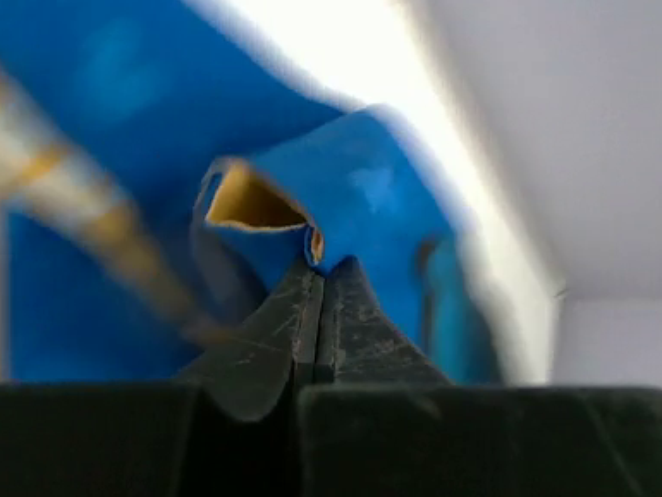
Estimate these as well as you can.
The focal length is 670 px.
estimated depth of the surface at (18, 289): 21 centimetres
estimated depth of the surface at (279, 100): 30 centimetres
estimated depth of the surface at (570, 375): 87 centimetres
